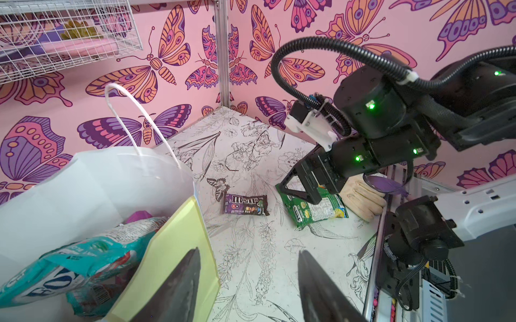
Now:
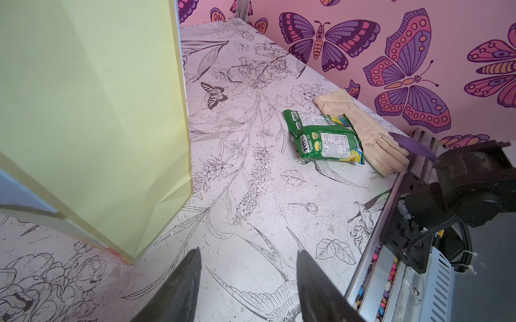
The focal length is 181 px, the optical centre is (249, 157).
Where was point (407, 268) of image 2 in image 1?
[403, 307]
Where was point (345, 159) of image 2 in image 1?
[332, 217]
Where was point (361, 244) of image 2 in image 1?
[361, 294]
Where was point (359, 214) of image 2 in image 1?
[354, 265]
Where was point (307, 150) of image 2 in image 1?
[300, 219]
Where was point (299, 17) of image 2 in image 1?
[270, 98]
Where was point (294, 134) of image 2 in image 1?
[288, 205]
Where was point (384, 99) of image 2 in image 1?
hidden
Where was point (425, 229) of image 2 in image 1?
[410, 266]
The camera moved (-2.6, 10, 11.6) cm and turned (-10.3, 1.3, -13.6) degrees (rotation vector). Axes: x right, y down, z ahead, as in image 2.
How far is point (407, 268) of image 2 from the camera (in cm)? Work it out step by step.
Same point in image 1: (403, 307)
Lens distortion: small, but non-square pixels can throw off triangulation
Estimated depth ≈ 29.1 cm
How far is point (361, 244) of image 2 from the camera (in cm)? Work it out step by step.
Same point in image 1: (361, 294)
Lens distortion: small, but non-square pixels can throw off triangulation
Estimated depth ≈ 30.0 cm
